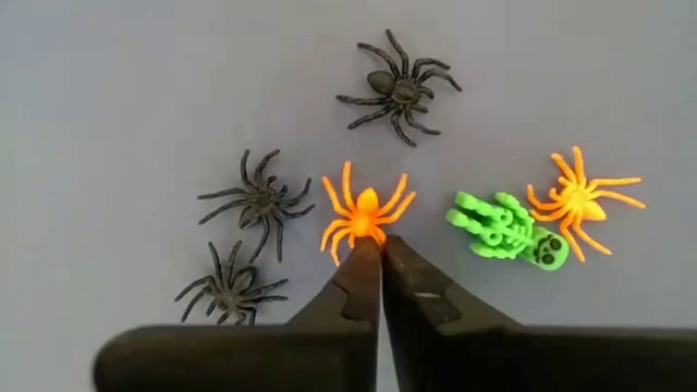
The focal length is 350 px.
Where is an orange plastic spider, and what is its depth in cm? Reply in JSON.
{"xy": [364, 211], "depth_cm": 10.3}
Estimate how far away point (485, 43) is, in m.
0.099
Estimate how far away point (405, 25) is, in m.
0.099
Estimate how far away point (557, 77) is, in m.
0.100
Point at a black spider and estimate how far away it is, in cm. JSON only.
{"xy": [398, 85], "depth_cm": 10.0}
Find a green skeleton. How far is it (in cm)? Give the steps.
Position in the image: (504, 229)
Opposite edges: (446, 214), (564, 239)
Size in pixels = sqrt((564 - 446)**2 + (239 - 214)**2) = 121 px
Physical size ~ 3.4 cm
Distance from the camera = focal length * physical size / size in pixels = 350 * 3.4 / 121 = 9.8 cm
